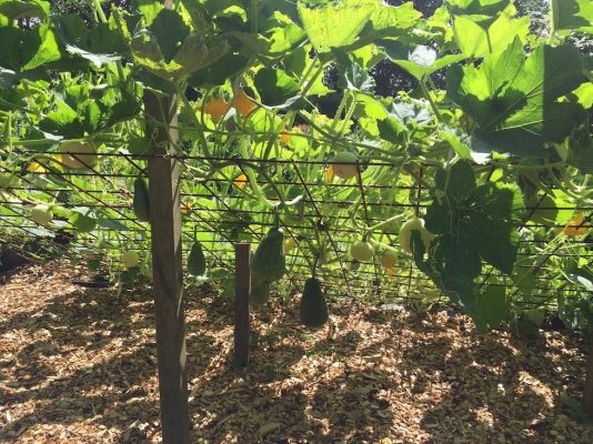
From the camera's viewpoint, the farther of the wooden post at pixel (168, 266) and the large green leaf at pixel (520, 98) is the wooden post.
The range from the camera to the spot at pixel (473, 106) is 5.9 feet.
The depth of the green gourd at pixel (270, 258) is 7.7 feet.
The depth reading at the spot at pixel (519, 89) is 5.8 feet.
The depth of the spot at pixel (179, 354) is 7.8 feet.
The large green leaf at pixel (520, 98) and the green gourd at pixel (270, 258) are 2.9 feet apart.
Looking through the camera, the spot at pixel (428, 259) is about 6.6 feet away.
